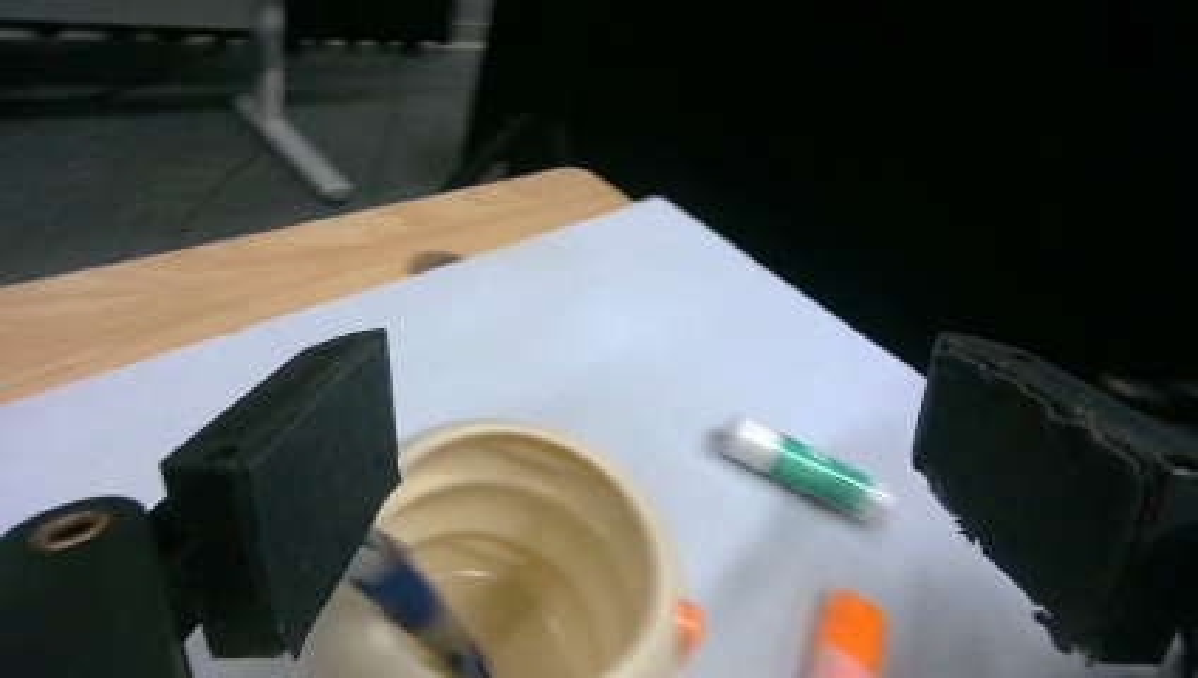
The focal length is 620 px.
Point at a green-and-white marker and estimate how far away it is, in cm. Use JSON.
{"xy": [806, 467], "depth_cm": 34.4}
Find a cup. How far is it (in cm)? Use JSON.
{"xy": [538, 552], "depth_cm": 23.3}
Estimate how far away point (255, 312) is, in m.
0.351
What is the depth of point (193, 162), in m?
1.423
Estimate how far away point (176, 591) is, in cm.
5.8
